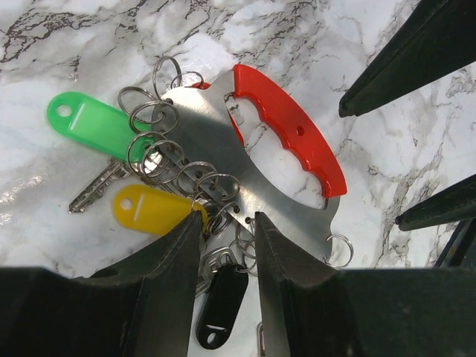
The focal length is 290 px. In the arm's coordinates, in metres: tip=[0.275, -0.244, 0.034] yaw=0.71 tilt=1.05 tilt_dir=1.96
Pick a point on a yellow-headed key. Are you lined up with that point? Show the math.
Yellow-headed key: at (147, 210)
Where the gripper would land if lowered straight down: (212, 217)
Error right in the picture ≈ -0.037 m
Error up in the picture ≈ 0.004 m
Picture right, in the arm's axes = (cos(yaw), sin(yaw)) = (cos(0.71), sin(0.71)) = (0.758, 0.652)
Picture up, in the arm's axes = (-sin(yaw), cos(yaw)) = (-0.652, 0.758)
Move = error right × picture right + error up × picture up = -0.037 × (0.758, 0.652) + 0.004 × (-0.652, 0.758) = (-0.031, -0.021) m
Goal = tip + move = (0.275, -0.244) + (-0.031, -0.021) = (0.244, -0.265) m
Length of the move = √((-0.031)² + (-0.021)²) = 0.037 m
Lined up (within 0.02 m)? 0.037 ≥ 0.02, so no
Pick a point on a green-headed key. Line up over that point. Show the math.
Green-headed key: at (83, 119)
Where the gripper would land if lowered straight down: (212, 217)
Error right in the picture ≈ -0.067 m
Error up in the picture ≈ 0.046 m
Picture right, in the arm's axes = (cos(yaw), sin(yaw)) = (cos(0.71), sin(0.71)) = (0.758, 0.652)
Picture up, in the arm's axes = (-sin(yaw), cos(yaw)) = (-0.652, 0.758)
Move = error right × picture right + error up × picture up = -0.067 × (0.758, 0.652) + 0.046 × (-0.652, 0.758) = (-0.081, -0.009) m
Goal = tip + move = (0.275, -0.244) + (-0.081, -0.009) = (0.194, -0.253) m
Length of the move = √((-0.081)² + (-0.009)²) = 0.081 m
Lined up already (within 0.02 m)? 0.081 ≥ 0.02, so no
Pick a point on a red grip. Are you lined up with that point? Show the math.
Red grip: at (300, 137)
Where the gripper would land if lowered straight down: (212, 217)
Error right in the picture ≈ 0.059 m
Error up in the picture ≈ 0.052 m
Picture right, in the arm's axes = (cos(yaw), sin(yaw)) = (cos(0.71), sin(0.71)) = (0.758, 0.652)
Picture up, in the arm's axes = (-sin(yaw), cos(yaw)) = (-0.652, 0.758)
Move = error right × picture right + error up × picture up = 0.059 × (0.758, 0.652) + 0.052 × (-0.652, 0.758) = (0.011, 0.078) m
Goal = tip + move = (0.275, -0.244) + (0.011, 0.078) = (0.286, -0.166) m
Length of the move = √(0.011² + 0.078²) = 0.079 m
Lined up (within 0.02 m)? 0.079 ≥ 0.02, so no
